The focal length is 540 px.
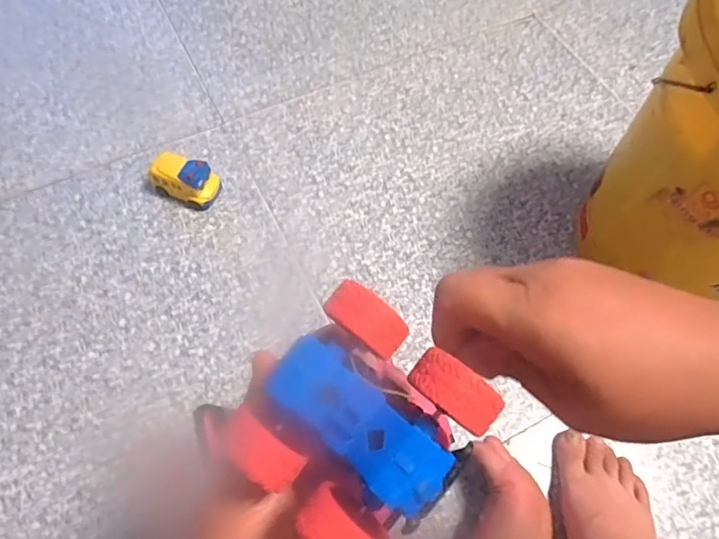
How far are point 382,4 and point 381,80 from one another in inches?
7.79

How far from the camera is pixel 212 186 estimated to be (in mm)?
768

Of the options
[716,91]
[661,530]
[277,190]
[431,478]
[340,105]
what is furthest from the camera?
[340,105]

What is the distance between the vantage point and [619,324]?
20.7 cm

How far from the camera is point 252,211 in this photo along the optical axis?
0.774 m

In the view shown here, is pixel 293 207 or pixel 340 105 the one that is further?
pixel 340 105

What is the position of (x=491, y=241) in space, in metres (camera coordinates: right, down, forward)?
(0.189, -0.040, 0.768)

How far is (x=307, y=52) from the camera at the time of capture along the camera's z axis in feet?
3.079

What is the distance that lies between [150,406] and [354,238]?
13.40 inches

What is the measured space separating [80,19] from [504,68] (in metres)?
0.757

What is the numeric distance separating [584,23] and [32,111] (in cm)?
98.1

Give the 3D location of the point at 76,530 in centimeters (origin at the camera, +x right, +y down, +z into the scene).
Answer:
(-30.3, 28.0, 57.6)

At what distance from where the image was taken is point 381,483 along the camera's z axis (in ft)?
0.662

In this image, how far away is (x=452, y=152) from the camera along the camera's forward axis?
84.3 cm

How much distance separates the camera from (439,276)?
73.6 cm

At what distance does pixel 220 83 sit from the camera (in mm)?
893

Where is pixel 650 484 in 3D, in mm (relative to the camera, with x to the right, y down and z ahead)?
(332, 246, 615)

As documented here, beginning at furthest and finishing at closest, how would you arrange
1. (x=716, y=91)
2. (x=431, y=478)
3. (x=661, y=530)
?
(x=661, y=530) → (x=716, y=91) → (x=431, y=478)

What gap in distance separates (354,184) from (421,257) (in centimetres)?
15.5

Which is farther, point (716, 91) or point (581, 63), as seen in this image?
point (581, 63)

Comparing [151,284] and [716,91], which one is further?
[151,284]

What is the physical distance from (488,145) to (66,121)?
0.668 metres

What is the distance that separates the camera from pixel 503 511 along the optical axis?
0.535 meters
